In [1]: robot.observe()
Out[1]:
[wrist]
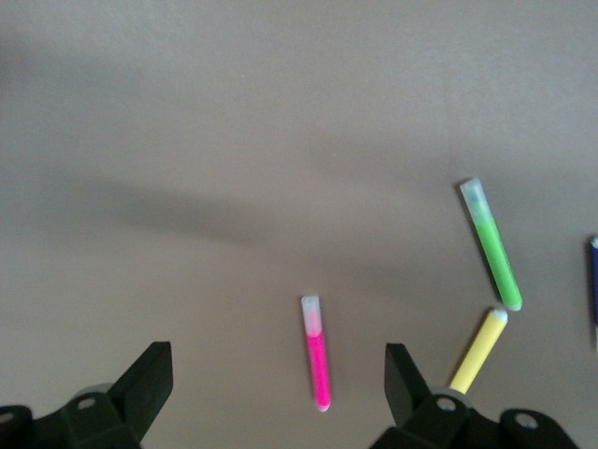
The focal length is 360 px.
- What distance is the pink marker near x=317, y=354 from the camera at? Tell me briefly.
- Depth: 34.5 cm.
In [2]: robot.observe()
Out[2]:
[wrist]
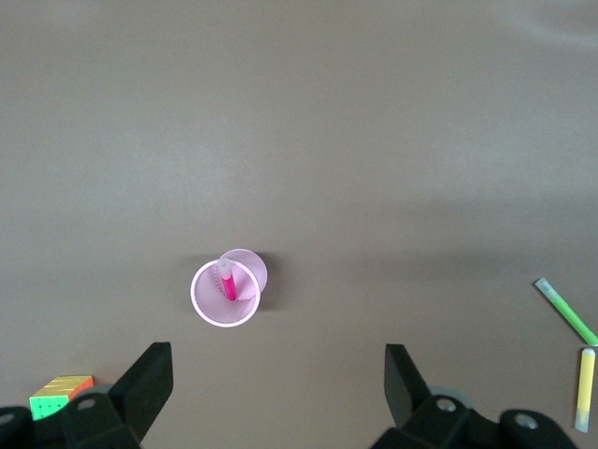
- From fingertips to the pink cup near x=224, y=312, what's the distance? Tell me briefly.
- 36.0 cm in a straight line.
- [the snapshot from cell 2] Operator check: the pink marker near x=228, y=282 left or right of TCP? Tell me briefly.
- Left, no doubt.
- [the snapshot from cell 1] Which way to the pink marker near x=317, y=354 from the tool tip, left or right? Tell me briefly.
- Looks like right.
